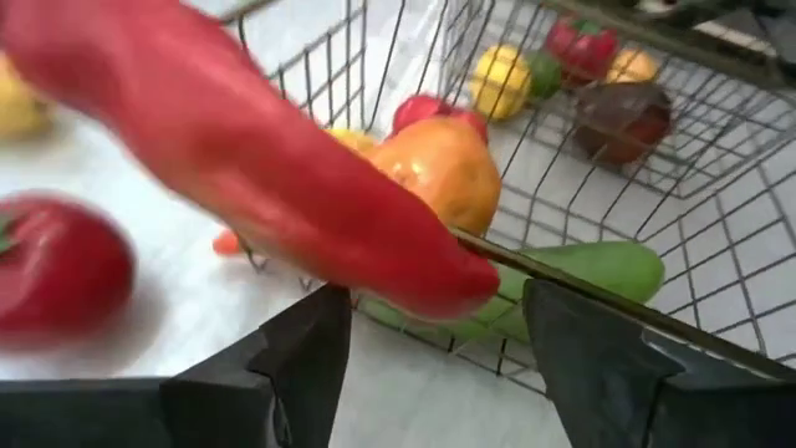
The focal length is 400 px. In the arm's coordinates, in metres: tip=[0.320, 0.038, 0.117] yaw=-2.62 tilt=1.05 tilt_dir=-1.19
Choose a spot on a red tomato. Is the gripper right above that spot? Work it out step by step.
Red tomato: at (67, 263)
Spot straight below the gripper: (439, 297)
Offset right in the image ≈ -0.129 m
Offset up in the image ≈ 0.034 m
Image right, in the arm's axes = (cos(yaw), sin(yaw)) = (cos(-2.62), sin(-2.62)) = (-0.867, -0.498)
Image up, in the arm's axes = (-sin(yaw), cos(yaw)) = (0.498, -0.867)
Move = offset right × image right + offset up × image up = -0.129 × (-0.867, -0.498) + 0.034 × (0.498, -0.867) = (0.129, 0.035) m
New position = tip + move = (0.320, 0.038) + (0.129, 0.035) = (0.449, 0.073) m
Length of the move = √(0.129² + 0.035²) = 0.134 m
Lined up (within 0.02 m)? 0.134 ≥ 0.02, so no
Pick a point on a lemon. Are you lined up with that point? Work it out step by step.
Lemon: at (495, 101)
Spot straight below the gripper: (439, 297)
Offset right in the image ≈ 0.087 m
Offset up in the image ≈ 0.234 m
Image right, in the arm's axes = (cos(yaw), sin(yaw)) = (cos(-2.62), sin(-2.62)) = (-0.867, -0.498)
Image up, in the arm's axes = (-sin(yaw), cos(yaw)) = (0.498, -0.867)
Move = offset right × image right + offset up × image up = 0.087 × (-0.867, -0.498) + 0.234 × (0.498, -0.867) = (0.041, -0.246) m
New position = tip + move = (0.320, 0.038) + (0.041, -0.246) = (0.361, -0.208) m
Length of the move = √(0.041² + (-0.246)²) = 0.249 m
Lined up (within 0.02 m)? 0.249 ≥ 0.02, so no
